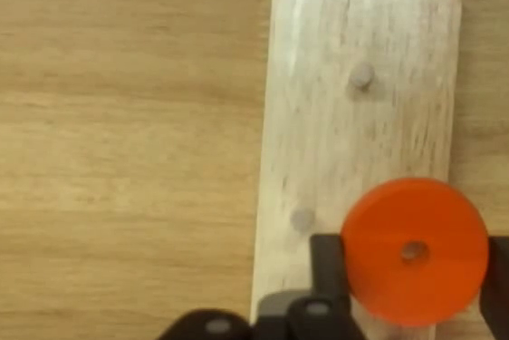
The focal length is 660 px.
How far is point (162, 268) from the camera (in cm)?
20.3
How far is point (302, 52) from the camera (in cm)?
18.8
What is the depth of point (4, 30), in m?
0.20
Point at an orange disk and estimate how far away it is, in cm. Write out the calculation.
Location: (412, 228)
Edge pixels: (406, 178), (427, 325)
Size in pixels = √((427 - 406)² + (325 - 178)²) = 148 px
Actual size ≈ 3.6 cm
Depth = focal length × actual size / size in pixels = 660 × 3.6 / 148 = 16.1 cm
